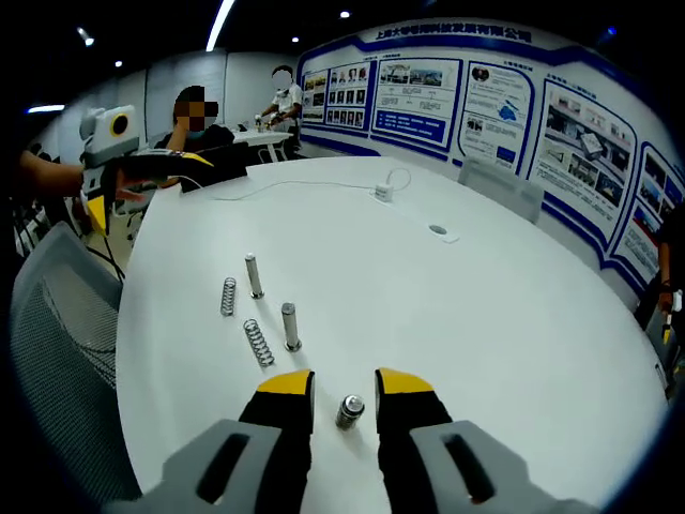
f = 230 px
The range from the camera to the point at column 200, row 405 is 14.0 centimeters.
Comparing the point at column 186, row 263 with the point at column 356, row 137, the nearer to the camera is the point at column 186, row 263.
The distance from the camera to the point at column 248, row 422 is 6.1 centimeters.
From the camera's viewpoint, the farther of the point at column 325, row 444 and the point at column 453, row 155 is the point at column 453, row 155.
In the real scene, the point at column 200, row 405 and the point at column 356, row 137 are separated by 337.6 centimeters, point to point.
The point at column 452, row 172 appears at a camera distance of 197.3 centimeters.
The actual distance between the point at column 186, row 263 and the point at column 452, row 172 is close to 233.6 centimeters.
